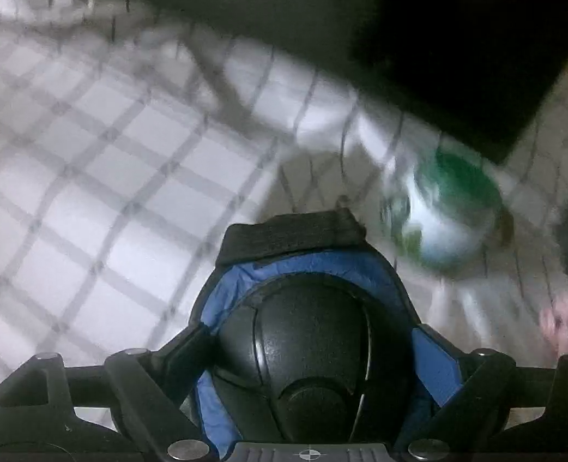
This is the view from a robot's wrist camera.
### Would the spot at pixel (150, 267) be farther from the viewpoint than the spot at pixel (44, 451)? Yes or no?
Yes

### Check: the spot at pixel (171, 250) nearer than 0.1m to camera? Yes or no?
No

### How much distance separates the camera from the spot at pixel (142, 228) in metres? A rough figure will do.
0.22m

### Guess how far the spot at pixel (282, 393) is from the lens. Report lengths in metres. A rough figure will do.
0.11m

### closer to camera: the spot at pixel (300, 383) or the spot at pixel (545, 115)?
The spot at pixel (300, 383)

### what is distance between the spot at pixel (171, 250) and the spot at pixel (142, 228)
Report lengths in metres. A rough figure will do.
0.02m

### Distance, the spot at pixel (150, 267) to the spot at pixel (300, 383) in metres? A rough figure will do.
0.13m

